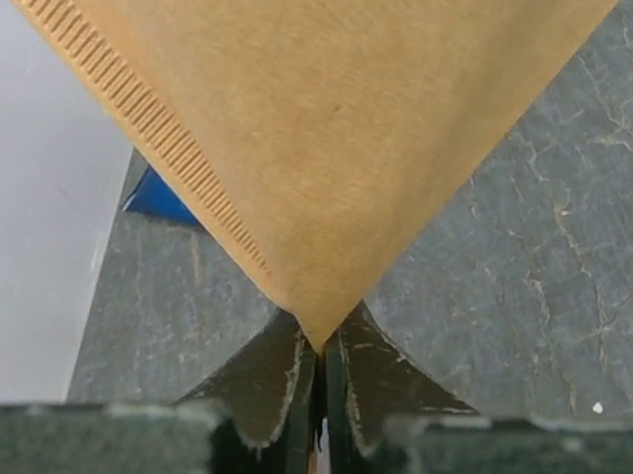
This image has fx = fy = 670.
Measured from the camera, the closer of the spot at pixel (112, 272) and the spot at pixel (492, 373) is the spot at pixel (492, 373).
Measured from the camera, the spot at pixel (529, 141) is 58 cm away.
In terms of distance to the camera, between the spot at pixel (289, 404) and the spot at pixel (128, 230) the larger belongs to the spot at pixel (128, 230).
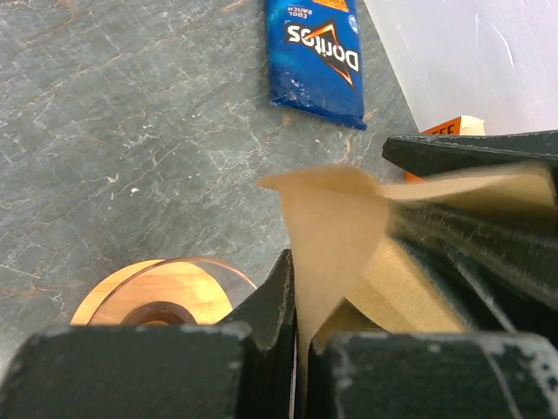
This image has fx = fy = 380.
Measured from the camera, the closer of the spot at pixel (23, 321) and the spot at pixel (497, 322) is the spot at pixel (497, 322).
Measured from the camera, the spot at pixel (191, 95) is 47 cm away.
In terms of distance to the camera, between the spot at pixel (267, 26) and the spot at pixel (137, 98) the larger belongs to the spot at pixel (267, 26).
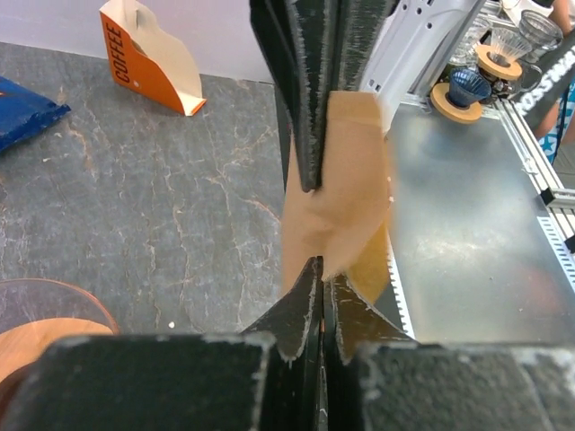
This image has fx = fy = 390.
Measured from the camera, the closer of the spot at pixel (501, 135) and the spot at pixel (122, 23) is the spot at pixel (122, 23).
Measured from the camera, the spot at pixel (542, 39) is 82 cm away.
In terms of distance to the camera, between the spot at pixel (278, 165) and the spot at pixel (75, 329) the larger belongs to the spot at pixel (278, 165).
